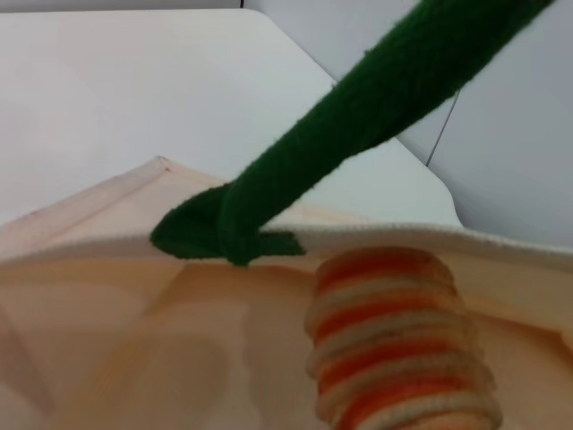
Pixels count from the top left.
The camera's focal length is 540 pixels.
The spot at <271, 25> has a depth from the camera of 28 in.
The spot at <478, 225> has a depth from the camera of 19 in.
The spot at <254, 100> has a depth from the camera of 22 in.
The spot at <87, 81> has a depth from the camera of 20 in.
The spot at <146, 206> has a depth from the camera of 16 in.
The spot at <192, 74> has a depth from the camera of 23 in.
